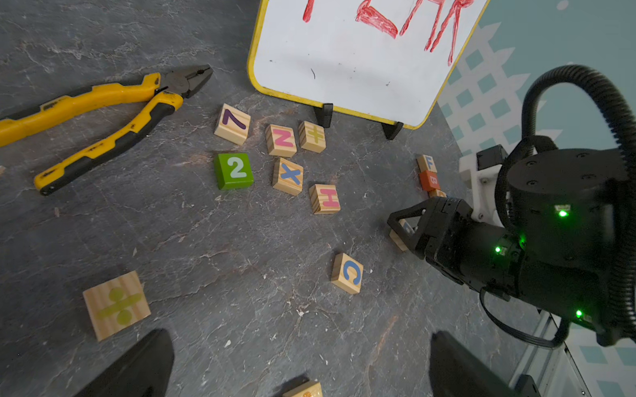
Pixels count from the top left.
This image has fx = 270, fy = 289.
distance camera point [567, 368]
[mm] It's 552 millimetres away.
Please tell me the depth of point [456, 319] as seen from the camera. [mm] 402 millimetres, roughly.
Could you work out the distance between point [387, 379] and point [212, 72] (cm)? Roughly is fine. Approximately 35 centimetres.
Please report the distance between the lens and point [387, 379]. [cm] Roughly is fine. The depth is 29 centimetres.
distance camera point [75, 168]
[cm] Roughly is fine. I'd say 17 centimetres.
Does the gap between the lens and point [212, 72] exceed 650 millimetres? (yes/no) No.
